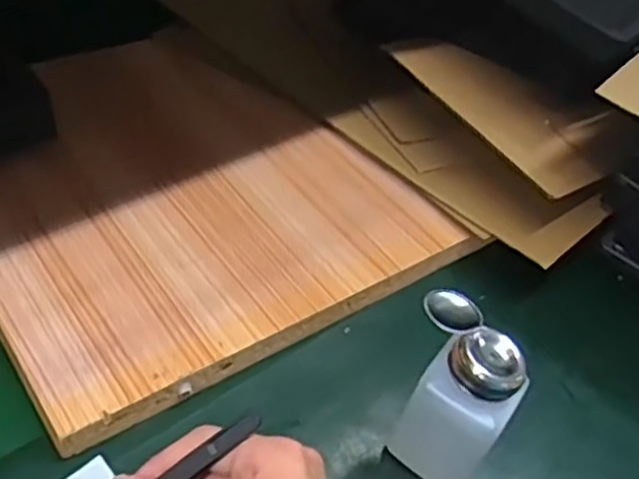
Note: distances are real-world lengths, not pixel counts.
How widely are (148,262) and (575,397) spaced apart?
315 millimetres

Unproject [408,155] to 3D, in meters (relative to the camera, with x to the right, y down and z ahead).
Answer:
(0.076, -0.073, 0.619)

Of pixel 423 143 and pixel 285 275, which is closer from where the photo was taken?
pixel 285 275

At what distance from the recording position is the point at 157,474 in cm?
34.4

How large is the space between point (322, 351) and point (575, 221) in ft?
0.776

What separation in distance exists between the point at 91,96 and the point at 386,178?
26.3 cm

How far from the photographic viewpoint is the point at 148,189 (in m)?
0.557

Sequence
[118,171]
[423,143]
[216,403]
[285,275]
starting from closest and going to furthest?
[216,403], [285,275], [118,171], [423,143]

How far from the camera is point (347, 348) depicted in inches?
20.12

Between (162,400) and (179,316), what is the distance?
0.058 metres

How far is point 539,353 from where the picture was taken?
1.763ft

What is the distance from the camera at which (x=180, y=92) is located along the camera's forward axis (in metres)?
0.648

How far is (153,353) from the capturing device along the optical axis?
1.475 ft

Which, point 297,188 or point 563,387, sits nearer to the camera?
point 563,387

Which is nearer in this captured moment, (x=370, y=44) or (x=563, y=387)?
(x=563, y=387)

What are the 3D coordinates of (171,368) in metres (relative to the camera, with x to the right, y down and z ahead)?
(-0.091, 0.079, 0.444)

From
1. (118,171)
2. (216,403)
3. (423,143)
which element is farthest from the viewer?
(423,143)

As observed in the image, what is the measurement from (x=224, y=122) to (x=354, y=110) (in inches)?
4.70

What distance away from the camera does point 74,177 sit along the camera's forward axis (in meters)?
0.552

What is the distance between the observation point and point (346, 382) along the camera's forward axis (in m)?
0.492

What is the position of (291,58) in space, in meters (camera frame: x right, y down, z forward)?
(-0.027, -0.175, 0.694)

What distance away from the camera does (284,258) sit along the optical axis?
52.5 cm

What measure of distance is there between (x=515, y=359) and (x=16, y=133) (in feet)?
1.363
